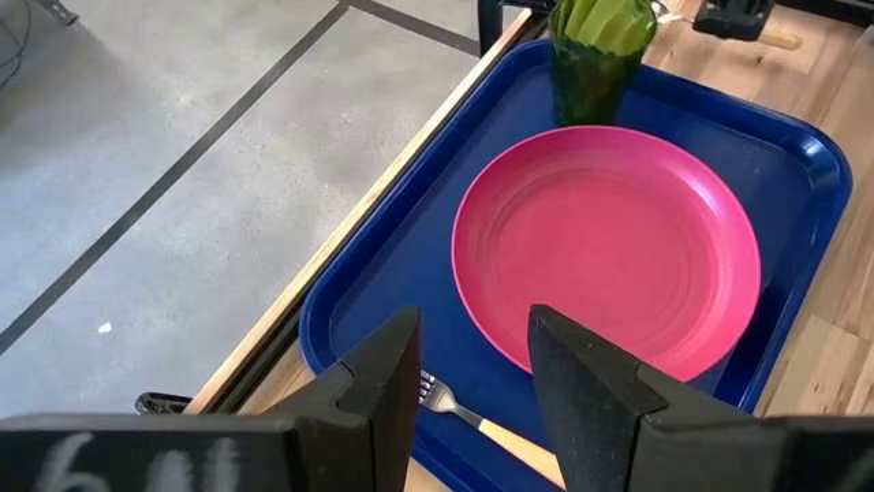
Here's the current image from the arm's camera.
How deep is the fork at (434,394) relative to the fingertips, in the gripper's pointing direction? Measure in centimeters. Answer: 21.5 cm
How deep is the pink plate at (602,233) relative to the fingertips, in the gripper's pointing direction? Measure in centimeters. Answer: 29.8 cm
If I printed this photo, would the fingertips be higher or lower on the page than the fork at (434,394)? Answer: higher
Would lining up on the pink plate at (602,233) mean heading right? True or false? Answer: true
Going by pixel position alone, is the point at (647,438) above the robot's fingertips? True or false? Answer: false
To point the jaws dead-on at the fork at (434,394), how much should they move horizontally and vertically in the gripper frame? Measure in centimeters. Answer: left 1.6 cm, then down 18.8 cm
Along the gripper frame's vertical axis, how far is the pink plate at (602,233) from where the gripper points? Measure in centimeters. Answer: down 7.1 cm
